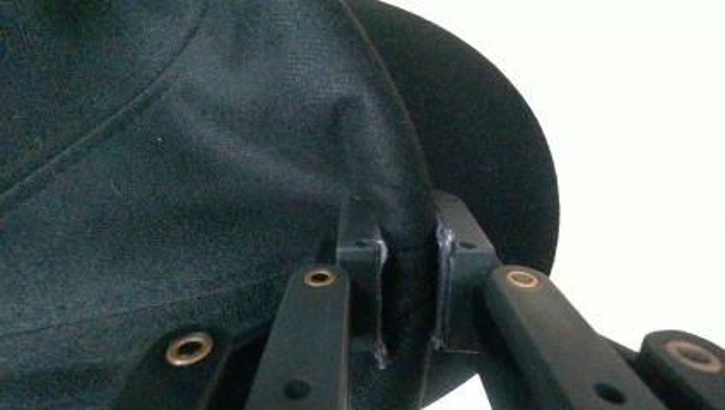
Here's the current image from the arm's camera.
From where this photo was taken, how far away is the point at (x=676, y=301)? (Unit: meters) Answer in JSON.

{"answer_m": 0.192}

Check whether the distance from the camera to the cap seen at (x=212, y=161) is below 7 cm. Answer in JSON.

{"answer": false}

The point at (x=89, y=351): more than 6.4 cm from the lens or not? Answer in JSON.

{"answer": true}

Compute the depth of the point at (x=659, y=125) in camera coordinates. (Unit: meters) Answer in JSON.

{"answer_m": 0.198}

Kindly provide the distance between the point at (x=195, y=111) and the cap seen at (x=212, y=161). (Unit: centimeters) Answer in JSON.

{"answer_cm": 2.6}

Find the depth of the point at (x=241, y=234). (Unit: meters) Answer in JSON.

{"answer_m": 0.140}

